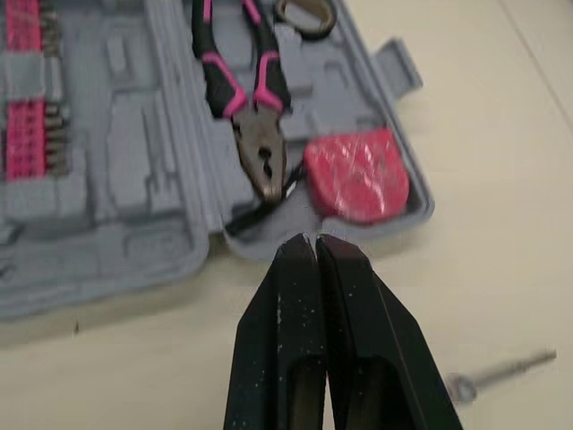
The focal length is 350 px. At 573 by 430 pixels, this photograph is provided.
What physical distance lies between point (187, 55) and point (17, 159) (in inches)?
4.24

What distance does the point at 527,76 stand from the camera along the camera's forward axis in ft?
0.917

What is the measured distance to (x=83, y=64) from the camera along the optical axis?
0.199m

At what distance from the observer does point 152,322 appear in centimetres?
15.7

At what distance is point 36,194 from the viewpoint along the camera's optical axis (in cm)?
15.9

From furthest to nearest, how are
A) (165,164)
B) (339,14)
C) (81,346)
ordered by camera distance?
(339,14) > (165,164) > (81,346)

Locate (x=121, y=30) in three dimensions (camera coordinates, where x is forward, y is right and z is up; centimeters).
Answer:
(21.1, -10.0, 11.4)

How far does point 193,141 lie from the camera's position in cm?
18.8

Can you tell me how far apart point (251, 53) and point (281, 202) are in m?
0.106

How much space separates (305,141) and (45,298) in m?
0.147

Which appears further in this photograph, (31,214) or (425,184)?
(425,184)

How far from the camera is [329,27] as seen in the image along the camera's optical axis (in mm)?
238

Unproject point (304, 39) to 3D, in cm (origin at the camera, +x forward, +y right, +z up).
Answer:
(23.5, 1.2, 12.1)

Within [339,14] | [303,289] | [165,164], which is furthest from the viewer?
[339,14]

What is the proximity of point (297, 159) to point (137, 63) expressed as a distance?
0.362ft

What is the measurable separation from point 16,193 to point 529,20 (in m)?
0.409

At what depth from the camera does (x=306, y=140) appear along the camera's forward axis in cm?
20.1

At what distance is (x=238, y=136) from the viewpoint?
194 mm

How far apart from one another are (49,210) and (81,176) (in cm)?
2.1

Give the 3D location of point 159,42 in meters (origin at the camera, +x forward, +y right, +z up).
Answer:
(0.203, -0.074, 0.103)

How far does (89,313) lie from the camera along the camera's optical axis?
0.154 m

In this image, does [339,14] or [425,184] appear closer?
[425,184]

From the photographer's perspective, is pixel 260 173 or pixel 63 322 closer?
pixel 63 322
